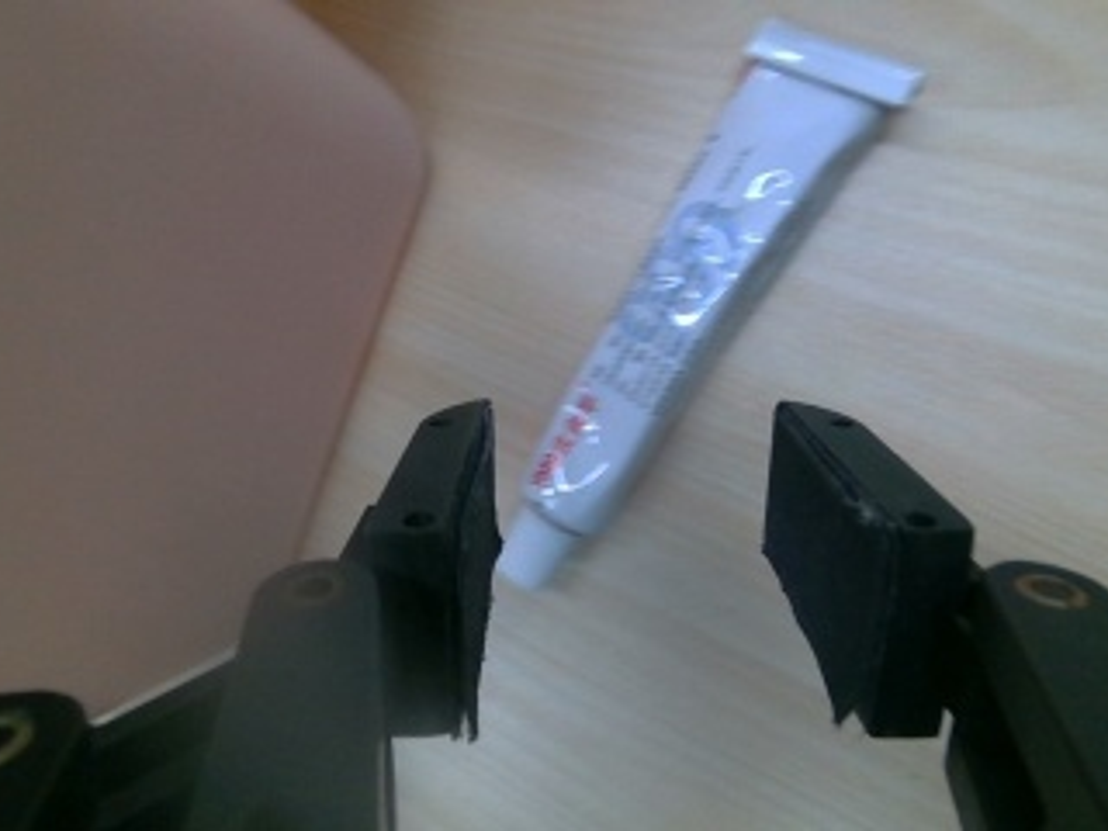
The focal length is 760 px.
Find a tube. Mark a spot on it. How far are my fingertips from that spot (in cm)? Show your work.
Where the fingertips would meet: pixel (626, 459), depth ≈ 11.2 cm
Tube: pixel (704, 254), depth ≈ 15.7 cm
Ahead = object depth - fingertip depth = 15.7 - 11.2 = 4.5 cm
Right of the fingertips ≈ 2.0 cm
Down from the fingertips ≈ -4.0 cm
Straight-line distance = √(ahead² + right² + down²) = √(4.5² + 2.0² + (-4.0)²) = 6.3 cm
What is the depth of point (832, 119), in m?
0.153
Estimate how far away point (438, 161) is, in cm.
18.8
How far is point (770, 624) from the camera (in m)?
0.171
